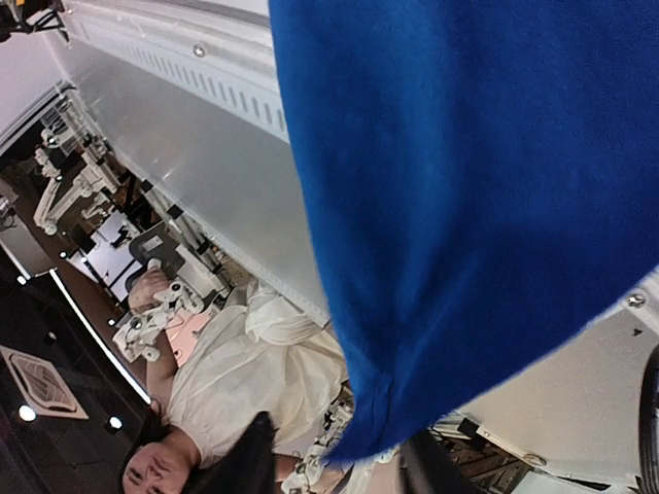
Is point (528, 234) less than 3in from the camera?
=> No
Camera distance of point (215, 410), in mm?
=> 731mm
